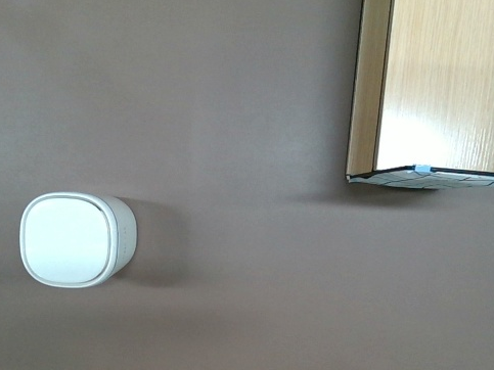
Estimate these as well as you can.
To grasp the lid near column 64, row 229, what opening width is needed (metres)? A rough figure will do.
0.12m.
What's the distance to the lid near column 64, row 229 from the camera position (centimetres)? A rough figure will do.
52cm.
